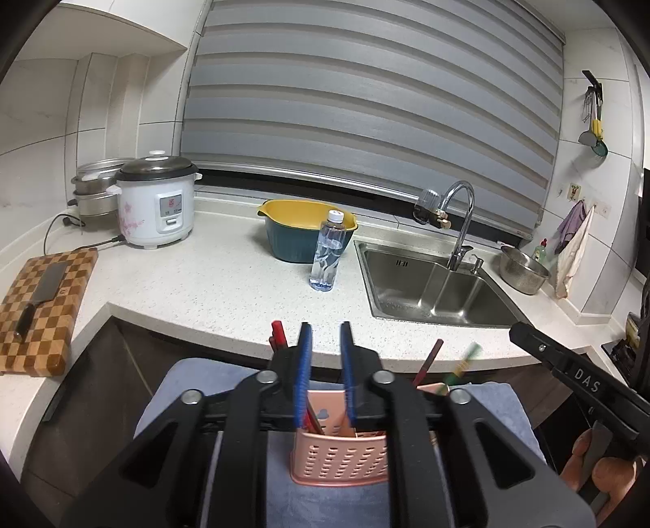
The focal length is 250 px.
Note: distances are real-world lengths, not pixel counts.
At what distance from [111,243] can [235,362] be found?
1.777 feet

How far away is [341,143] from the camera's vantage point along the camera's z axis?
2.663 ft

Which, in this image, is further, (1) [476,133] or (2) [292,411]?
(1) [476,133]

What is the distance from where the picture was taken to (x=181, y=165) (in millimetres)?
547

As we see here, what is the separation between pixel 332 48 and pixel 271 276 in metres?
0.800

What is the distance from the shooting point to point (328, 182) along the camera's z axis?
34.23 inches

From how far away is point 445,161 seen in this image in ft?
2.730

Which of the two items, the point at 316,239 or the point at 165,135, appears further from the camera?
the point at 165,135

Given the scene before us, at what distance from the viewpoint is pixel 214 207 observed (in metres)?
0.856

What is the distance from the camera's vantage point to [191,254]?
1.925 feet

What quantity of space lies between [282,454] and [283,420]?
29.7 centimetres

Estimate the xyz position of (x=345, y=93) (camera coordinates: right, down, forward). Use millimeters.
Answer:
(70, -591, 723)

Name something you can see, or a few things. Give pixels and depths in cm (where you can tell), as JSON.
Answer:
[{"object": "blue cloth", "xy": [195, 384], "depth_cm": 34.0}, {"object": "pink perforated holder", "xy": [340, 455], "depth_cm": 19.3}, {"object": "cleaver", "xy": [41, 291]}]

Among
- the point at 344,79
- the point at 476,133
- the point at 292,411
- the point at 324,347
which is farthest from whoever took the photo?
the point at 476,133

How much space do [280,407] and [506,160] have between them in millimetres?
1196

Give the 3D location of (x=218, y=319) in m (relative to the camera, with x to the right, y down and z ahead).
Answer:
(-0.194, 0.100, 0.417)

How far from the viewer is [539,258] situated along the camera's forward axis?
0.860m

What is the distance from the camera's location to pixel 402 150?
0.820 meters
